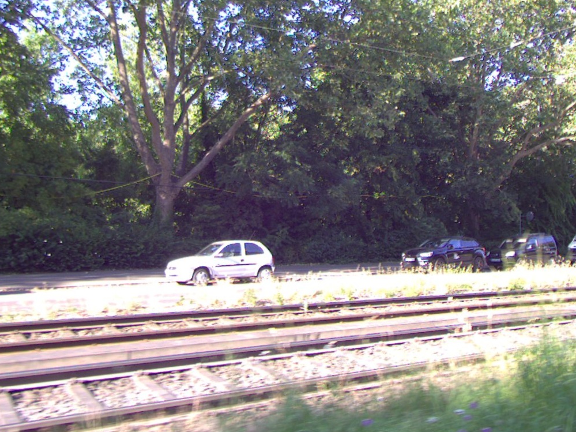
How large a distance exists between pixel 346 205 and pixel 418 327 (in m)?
23.1

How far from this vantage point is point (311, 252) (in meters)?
28.0

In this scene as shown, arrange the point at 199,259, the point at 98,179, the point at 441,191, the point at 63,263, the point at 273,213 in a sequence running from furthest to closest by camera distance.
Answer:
the point at 441,191, the point at 273,213, the point at 98,179, the point at 63,263, the point at 199,259

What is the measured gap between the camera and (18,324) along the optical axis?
7.89 m

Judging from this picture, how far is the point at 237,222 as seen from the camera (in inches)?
1020

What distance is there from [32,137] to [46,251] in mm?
4446

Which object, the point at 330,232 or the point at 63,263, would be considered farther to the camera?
the point at 330,232

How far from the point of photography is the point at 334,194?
26.2m

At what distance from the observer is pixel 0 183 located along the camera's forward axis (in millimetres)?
20270

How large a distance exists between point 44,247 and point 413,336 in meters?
16.2

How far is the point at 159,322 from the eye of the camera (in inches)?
335

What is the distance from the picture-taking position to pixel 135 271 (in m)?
19.7

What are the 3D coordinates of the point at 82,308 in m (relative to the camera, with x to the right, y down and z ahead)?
(-3.48, 1.50, 9.38)

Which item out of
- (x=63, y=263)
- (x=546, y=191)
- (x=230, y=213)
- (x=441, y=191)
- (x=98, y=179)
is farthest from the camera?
(x=546, y=191)

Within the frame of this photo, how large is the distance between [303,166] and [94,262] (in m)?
10.7

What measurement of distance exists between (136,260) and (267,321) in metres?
15.1

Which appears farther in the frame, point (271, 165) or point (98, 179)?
point (271, 165)

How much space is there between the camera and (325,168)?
27403 millimetres

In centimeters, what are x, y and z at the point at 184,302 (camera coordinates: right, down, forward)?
(-193, 153, 1035)

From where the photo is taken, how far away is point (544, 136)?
34716mm

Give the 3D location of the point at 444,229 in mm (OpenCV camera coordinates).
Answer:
(9807, 846, 36349)

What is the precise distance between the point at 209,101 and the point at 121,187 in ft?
28.5
